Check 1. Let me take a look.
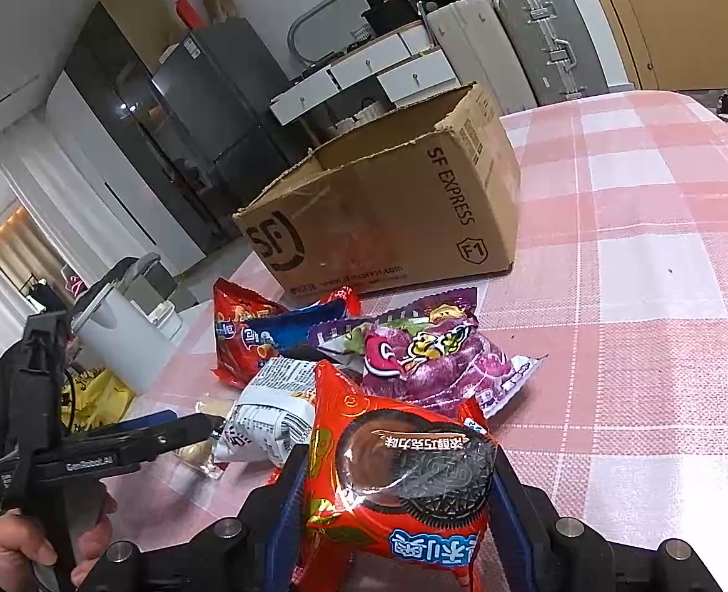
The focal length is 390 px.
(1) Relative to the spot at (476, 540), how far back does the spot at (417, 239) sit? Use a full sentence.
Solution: Seen from the camera, the spot at (417, 239) lies further off than the spot at (476, 540) by about 18.2 cm.
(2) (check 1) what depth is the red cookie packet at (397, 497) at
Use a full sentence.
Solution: From the lens, the red cookie packet at (397, 497) is about 9.4 cm away.
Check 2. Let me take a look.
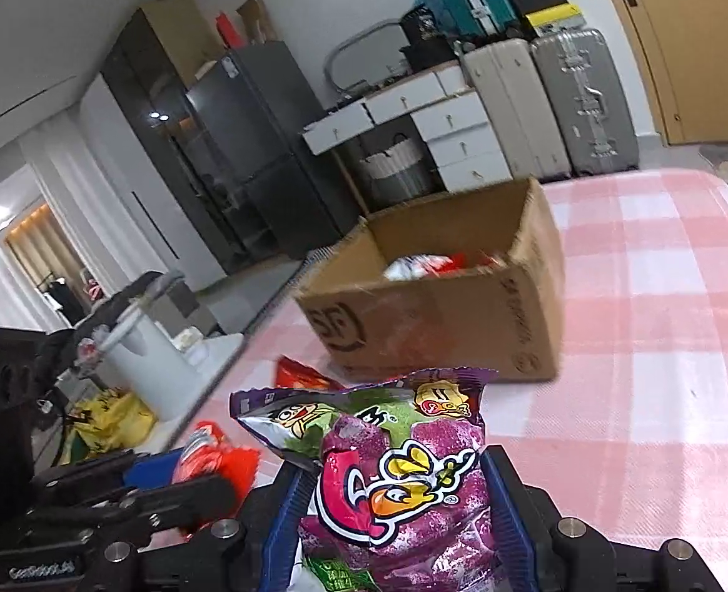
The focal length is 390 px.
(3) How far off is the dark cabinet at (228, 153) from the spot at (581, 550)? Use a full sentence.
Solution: The segment joining the spot at (581, 550) and the dark cabinet at (228, 153) has a length of 291.3 cm.
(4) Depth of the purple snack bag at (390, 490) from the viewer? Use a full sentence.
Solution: The purple snack bag at (390, 490) has a depth from the camera of 9.2 cm.
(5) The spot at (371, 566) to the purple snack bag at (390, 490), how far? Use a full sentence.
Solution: The segment joining the spot at (371, 566) and the purple snack bag at (390, 490) has a length of 2.2 cm.
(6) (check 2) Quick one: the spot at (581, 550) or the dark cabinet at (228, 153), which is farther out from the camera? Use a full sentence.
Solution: Of the pair the dark cabinet at (228, 153) and the spot at (581, 550), the one farther out is the dark cabinet at (228, 153).
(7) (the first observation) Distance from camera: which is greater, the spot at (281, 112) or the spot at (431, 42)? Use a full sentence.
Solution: Of the spot at (281, 112) and the spot at (431, 42), the camera is farther from the spot at (281, 112).
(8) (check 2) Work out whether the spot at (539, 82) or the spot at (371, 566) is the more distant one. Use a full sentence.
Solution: From the camera's viewpoint, the farther of the spot at (539, 82) and the spot at (371, 566) is the spot at (539, 82).
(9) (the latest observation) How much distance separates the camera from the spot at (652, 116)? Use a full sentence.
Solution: The estimated depth of the spot at (652, 116) from the camera is 166.6 cm.
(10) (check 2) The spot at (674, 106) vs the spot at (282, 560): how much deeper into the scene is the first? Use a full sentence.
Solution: Compared with the spot at (282, 560), the spot at (674, 106) is farther from the lens by 147.4 cm.
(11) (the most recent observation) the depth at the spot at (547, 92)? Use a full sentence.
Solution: The depth of the spot at (547, 92) is 158.1 cm.
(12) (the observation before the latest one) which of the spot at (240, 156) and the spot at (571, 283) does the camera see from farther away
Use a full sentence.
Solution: Between the spot at (240, 156) and the spot at (571, 283), the greater distance from the camera belongs to the spot at (240, 156).
